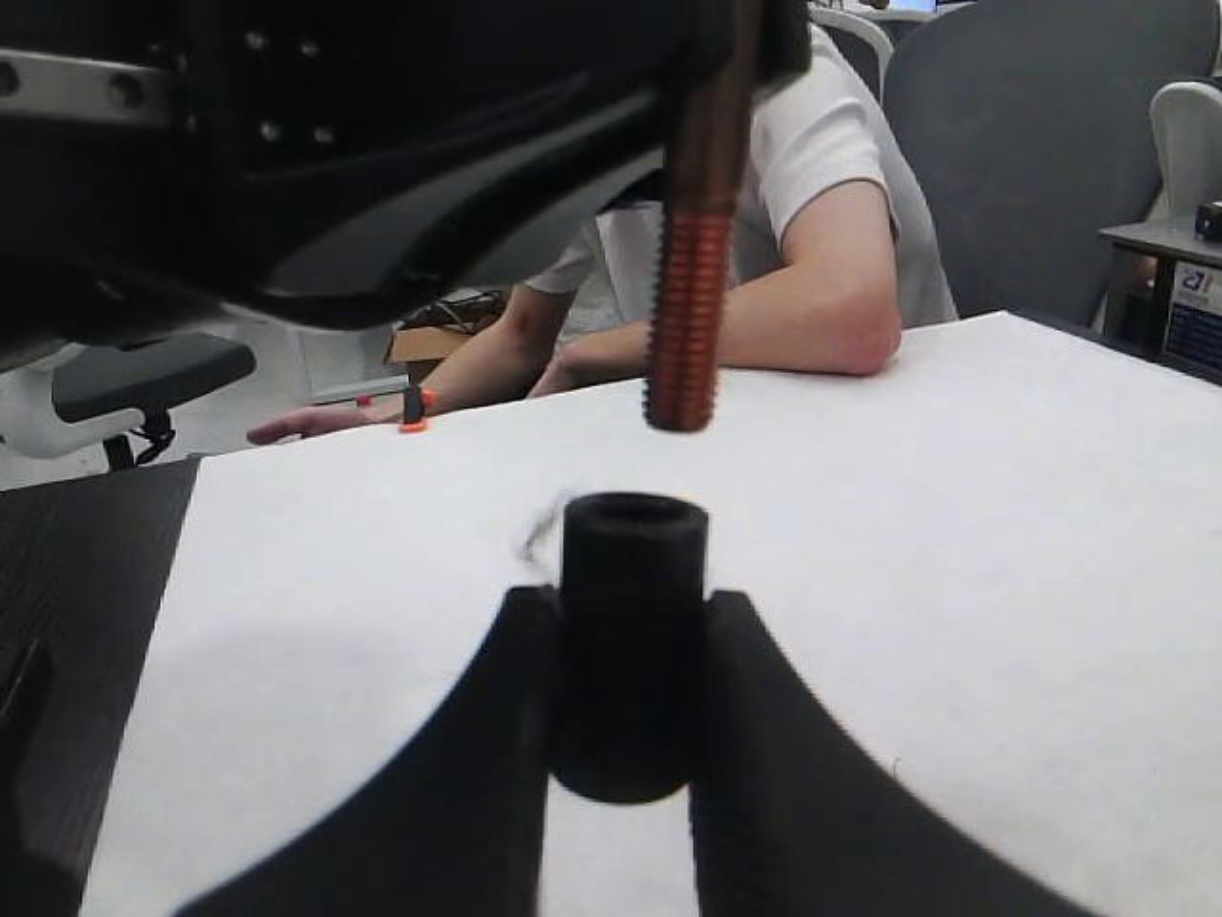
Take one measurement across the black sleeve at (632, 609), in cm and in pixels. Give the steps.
Physical span ≈ 3.4 cm
Edge pixels: (618, 803), (641, 493)
Apparent span = √((641 - 618)² + (803 - 493)²) = 311 px
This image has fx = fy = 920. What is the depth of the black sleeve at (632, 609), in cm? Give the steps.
Distance = focal length × physical span / apparent span = 920 × 3.4 / 311 = 10.1 cm
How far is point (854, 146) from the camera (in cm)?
67.9
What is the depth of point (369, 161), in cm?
10.6
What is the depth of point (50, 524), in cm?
50.5
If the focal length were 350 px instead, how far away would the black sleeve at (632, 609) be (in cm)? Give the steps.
Distance = focal length × physical span / apparent span = 350 × 3.4 / 311 = 3.8 cm
